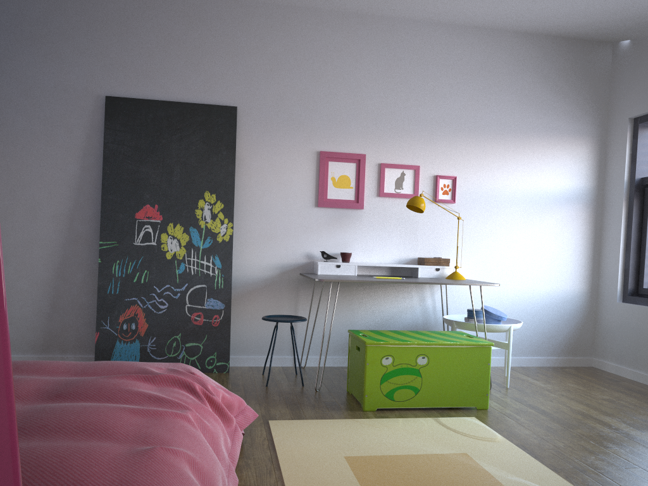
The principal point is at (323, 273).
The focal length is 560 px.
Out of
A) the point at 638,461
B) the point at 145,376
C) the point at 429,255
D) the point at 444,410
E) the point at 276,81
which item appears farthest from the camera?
the point at 429,255

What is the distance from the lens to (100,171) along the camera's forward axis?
4165 millimetres

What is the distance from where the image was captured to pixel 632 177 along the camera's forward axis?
4.64 metres

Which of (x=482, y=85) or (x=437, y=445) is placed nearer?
(x=437, y=445)

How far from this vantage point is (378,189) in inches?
179

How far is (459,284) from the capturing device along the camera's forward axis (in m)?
3.84

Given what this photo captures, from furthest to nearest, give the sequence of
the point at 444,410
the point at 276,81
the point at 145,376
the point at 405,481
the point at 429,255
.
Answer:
the point at 429,255 > the point at 276,81 > the point at 444,410 > the point at 405,481 > the point at 145,376

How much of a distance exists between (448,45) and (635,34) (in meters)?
1.43

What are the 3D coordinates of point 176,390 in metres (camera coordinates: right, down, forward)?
(-0.52, 0.42, 1.99)

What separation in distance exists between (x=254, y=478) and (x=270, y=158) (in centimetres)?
271

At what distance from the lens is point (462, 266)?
4712 millimetres

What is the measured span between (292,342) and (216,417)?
2.50 m

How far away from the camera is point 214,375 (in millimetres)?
4081

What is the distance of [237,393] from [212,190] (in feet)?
5.12

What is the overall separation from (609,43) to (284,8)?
282cm

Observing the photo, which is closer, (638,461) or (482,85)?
(638,461)

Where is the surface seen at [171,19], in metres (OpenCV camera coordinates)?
(-1.15, -1.90, 4.20)

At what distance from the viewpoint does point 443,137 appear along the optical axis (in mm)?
4621

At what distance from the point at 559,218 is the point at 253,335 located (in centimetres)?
279

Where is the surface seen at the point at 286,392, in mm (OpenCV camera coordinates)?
(-248, 779, 3696)

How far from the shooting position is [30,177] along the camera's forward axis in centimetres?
408

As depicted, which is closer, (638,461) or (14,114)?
(638,461)

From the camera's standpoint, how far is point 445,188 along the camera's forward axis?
183 inches
